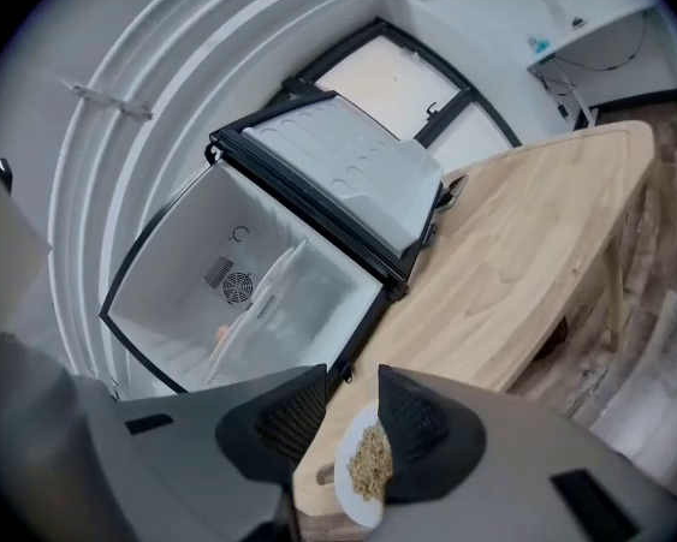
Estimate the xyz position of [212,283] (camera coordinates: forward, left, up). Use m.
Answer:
(0.454, 0.351, -0.031)

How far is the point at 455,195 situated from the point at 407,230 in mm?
276

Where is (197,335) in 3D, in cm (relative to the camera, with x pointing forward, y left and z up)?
(40.9, 38.0, -16.9)

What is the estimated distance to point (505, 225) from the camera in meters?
0.213

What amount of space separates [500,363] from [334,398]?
11.72 inches

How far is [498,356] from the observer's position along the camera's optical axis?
0.125 metres

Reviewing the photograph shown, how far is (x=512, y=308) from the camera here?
0.140 metres

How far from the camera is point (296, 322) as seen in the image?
502mm

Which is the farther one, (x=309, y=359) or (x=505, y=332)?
(x=309, y=359)

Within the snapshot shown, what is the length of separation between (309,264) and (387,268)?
27.1 centimetres

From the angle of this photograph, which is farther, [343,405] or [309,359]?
[309,359]

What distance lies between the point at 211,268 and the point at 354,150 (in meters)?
0.480

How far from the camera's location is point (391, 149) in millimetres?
431

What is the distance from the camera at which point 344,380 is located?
31.4cm

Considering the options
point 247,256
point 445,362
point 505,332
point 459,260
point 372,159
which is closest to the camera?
point 505,332

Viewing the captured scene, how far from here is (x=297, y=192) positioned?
287mm

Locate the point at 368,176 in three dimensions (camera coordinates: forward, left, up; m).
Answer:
(0.368, -0.063, 0.208)

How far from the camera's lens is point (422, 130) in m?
0.912

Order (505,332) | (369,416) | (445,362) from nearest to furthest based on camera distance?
(505,332), (445,362), (369,416)

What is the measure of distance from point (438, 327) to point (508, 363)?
110mm

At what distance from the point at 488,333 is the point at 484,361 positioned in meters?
0.032

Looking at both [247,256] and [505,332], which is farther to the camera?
[247,256]

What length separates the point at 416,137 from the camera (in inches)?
36.39
